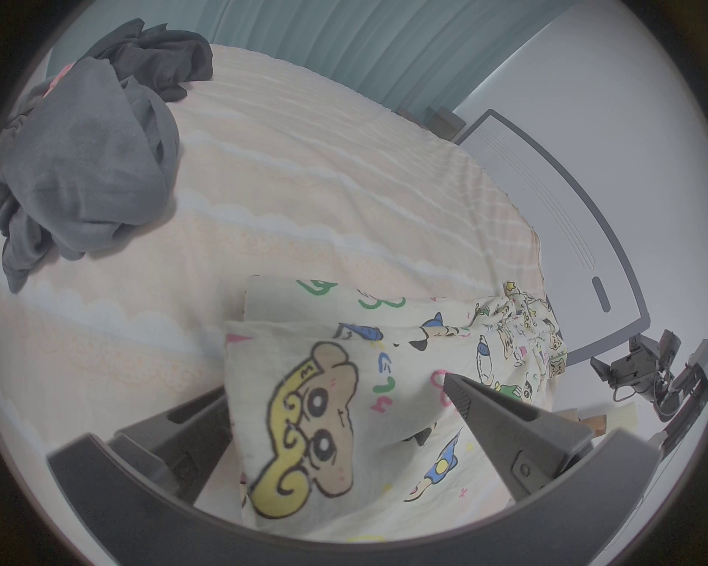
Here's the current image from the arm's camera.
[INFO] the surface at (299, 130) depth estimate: 19 cm
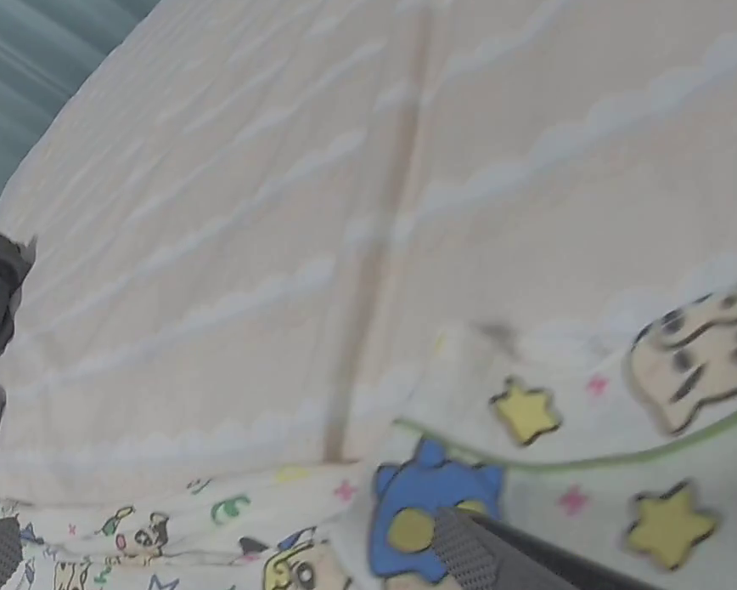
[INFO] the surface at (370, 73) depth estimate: 27 cm
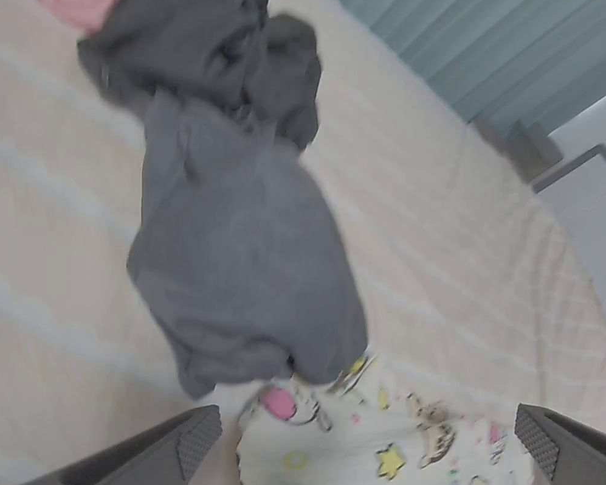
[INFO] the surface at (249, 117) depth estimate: 25 cm
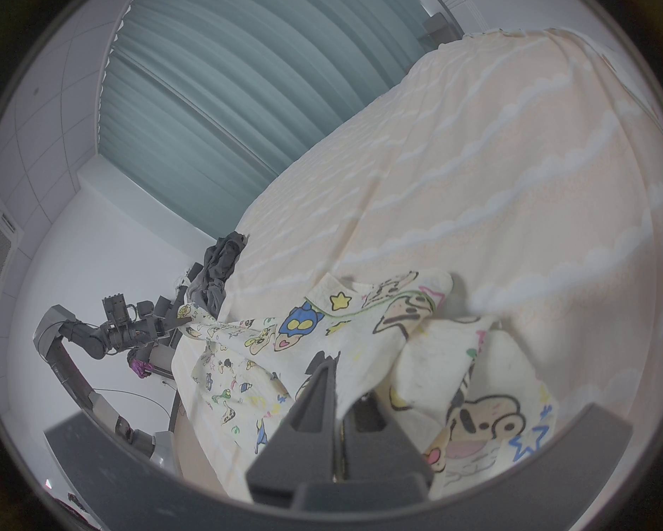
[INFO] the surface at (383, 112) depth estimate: 49 cm
